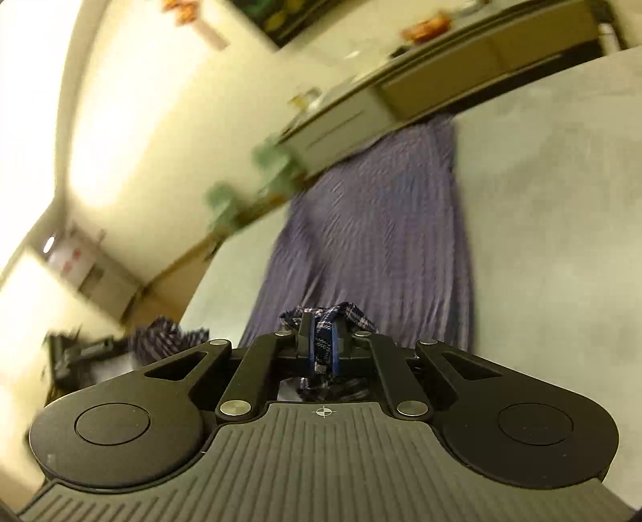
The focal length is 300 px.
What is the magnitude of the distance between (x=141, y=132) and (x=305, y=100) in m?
1.660

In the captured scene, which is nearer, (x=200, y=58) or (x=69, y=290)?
(x=200, y=58)

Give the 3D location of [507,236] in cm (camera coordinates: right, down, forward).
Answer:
(18.9, -2.5, 27.3)

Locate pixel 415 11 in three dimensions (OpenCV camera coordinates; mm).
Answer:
(461, -1289, 1104)

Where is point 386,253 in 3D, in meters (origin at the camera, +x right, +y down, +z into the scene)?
(0.076, -0.008, 0.382)

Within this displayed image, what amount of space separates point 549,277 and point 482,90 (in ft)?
4.096

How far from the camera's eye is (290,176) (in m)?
1.916

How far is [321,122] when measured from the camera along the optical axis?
57.84 inches

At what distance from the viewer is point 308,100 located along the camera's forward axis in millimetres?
1578

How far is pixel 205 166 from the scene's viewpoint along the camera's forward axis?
7.686 feet

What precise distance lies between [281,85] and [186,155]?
1145mm

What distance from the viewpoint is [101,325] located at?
3735mm

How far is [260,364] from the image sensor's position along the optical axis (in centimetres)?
7.7

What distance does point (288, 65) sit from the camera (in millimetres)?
1541

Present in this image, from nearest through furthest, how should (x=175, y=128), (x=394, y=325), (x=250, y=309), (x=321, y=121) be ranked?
(x=394, y=325) → (x=250, y=309) → (x=321, y=121) → (x=175, y=128)

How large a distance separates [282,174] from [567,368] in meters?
1.894

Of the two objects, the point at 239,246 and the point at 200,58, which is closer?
the point at 239,246

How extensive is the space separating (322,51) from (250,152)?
0.982 meters

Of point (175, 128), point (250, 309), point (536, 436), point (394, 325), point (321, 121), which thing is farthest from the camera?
point (175, 128)

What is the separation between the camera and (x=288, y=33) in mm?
1296

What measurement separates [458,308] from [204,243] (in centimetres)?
329.7

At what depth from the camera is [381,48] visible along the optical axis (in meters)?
1.179
